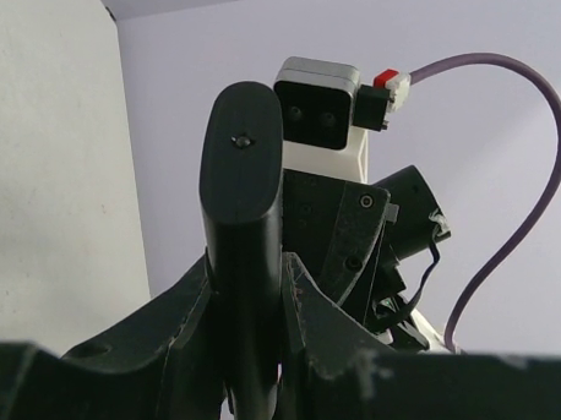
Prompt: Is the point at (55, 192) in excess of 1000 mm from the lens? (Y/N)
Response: N

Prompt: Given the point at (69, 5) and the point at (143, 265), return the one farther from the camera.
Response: the point at (143, 265)

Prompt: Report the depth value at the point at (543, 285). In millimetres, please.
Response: 880 mm

